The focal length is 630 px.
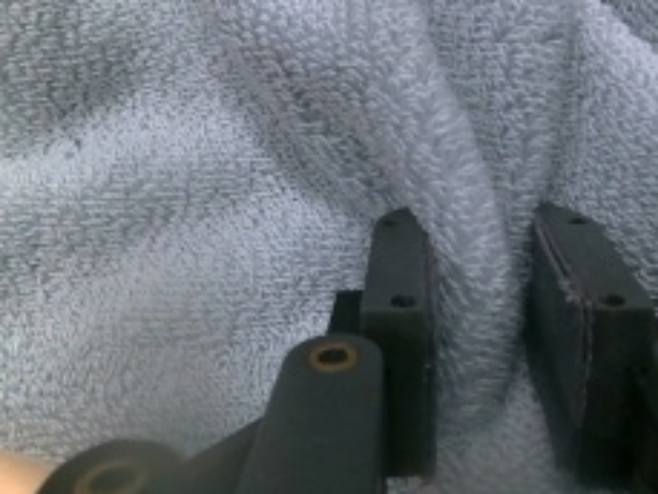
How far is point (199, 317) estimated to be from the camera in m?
0.112

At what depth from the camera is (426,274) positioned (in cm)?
8.4

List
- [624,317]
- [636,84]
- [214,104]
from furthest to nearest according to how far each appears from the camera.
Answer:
[214,104], [636,84], [624,317]

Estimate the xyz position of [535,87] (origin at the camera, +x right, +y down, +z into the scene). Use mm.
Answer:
(35, -27, 100)

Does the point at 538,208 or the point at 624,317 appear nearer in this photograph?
the point at 624,317

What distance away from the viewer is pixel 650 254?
9.3cm

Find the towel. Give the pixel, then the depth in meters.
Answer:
(248, 93), 0.127 meters

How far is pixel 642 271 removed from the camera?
94 millimetres

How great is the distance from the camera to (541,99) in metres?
0.100

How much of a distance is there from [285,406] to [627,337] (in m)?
0.040

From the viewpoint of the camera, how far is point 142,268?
12.2 cm

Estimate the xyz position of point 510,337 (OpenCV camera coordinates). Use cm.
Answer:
(2.7, 1.4, 9.2)

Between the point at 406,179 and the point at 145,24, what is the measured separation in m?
0.074

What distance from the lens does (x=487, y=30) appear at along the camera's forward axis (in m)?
0.101

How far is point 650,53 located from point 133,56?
0.106 metres

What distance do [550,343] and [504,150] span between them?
0.117 feet

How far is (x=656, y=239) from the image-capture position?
0.303ft

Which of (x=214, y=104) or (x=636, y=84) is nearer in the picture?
(x=636, y=84)
